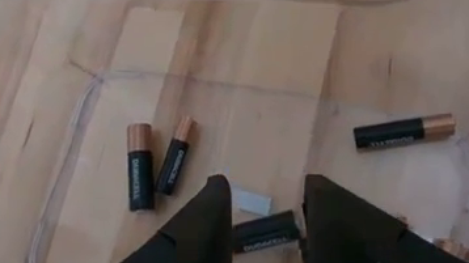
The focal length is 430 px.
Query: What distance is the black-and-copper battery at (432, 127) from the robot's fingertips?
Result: I'd put it at 11.8 cm.
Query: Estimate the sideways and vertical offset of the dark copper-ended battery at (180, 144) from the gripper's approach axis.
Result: The gripper should go 3.3 cm to the left and 3.5 cm down.
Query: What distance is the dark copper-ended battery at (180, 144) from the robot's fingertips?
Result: I'd put it at 12.8 cm.
